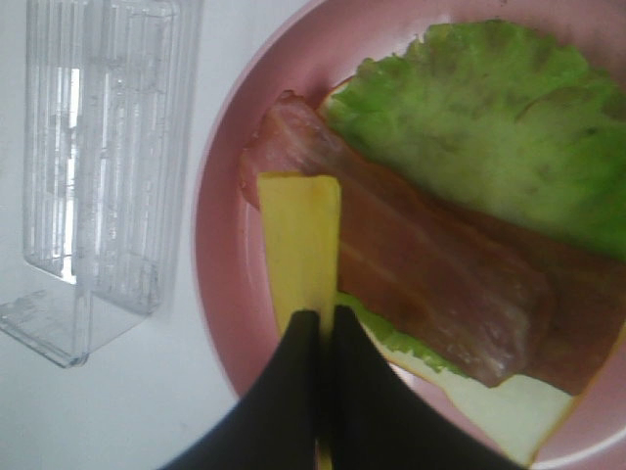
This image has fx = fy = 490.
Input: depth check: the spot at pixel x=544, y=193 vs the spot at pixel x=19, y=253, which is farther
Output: The spot at pixel x=19, y=253.
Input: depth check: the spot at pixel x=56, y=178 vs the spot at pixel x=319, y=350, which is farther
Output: The spot at pixel x=56, y=178.
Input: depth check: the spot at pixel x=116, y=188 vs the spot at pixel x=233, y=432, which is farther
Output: The spot at pixel x=116, y=188.
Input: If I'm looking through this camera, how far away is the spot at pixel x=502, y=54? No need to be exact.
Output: Roughly 15 cm.
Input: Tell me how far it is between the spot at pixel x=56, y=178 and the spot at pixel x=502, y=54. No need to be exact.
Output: Roughly 26 cm.
